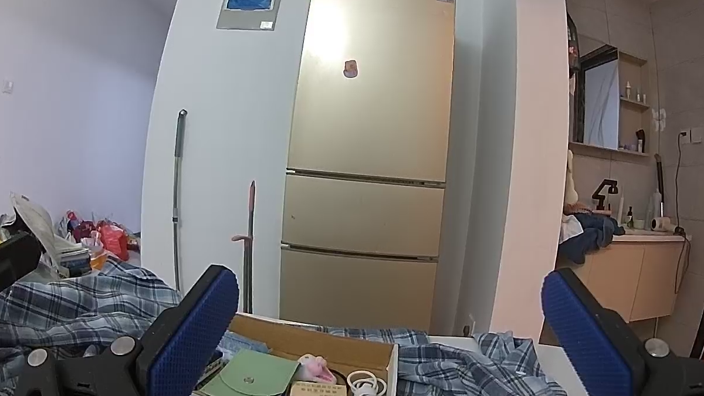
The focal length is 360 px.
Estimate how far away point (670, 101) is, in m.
1.66
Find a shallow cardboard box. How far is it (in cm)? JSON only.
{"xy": [289, 340], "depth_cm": 40.2}
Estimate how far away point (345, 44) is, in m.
1.18
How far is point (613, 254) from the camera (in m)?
1.25
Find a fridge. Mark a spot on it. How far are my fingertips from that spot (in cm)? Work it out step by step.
Where the fingertips would meet: at (390, 263), depth ≈ 12.9 cm
Fridge: at (367, 149), depth ≈ 116.6 cm
Forward = object depth - fingertip depth = 116.6 - 12.9 = 103.7 cm
Right of the fingertips ≈ -6.5 cm
Down from the fingertips ≈ -8.4 cm
Distance = sqrt(forward^2 + right^2 + down^2) = sqrt(103.7^2 + (-6.5)^2 + (-8.4)^2) = 104.2 cm
